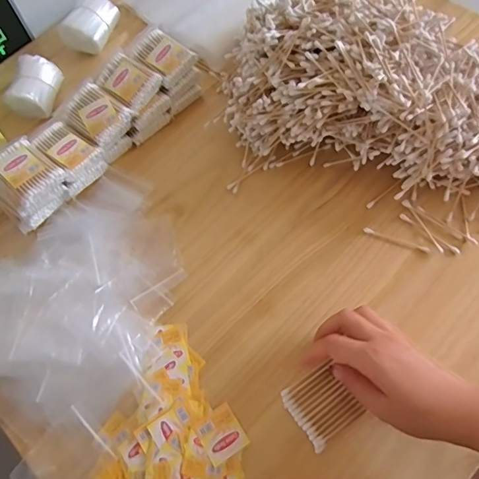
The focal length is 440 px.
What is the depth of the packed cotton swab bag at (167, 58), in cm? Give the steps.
Endpoints: (140, 34), (184, 75)
Physical size ≈ 7.8 cm
Size in the image = √((184 − 140)² + (75 − 34)²) = 60 px
Depth = focal length × physical size / size in the image = 440 × 7.8 / 60 = 57.2 cm
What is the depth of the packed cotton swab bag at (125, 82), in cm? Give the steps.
Endpoints: (105, 64), (152, 98)
Physical size ≈ 7.1 cm
Size in the image = √((152 − 105)² + (98 − 64)²) = 58 px
Depth = focal length × physical size / size in the image = 440 × 7.1 / 58 = 53.9 cm
